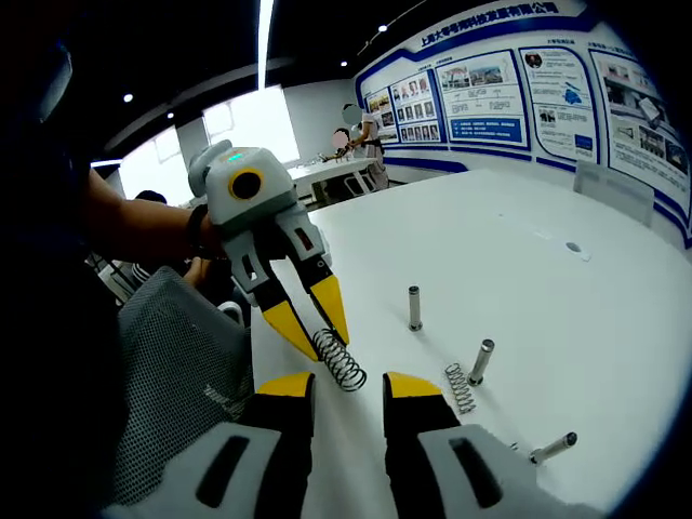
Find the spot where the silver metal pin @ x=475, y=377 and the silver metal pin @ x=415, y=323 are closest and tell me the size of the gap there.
0.09 m
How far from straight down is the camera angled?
61 deg
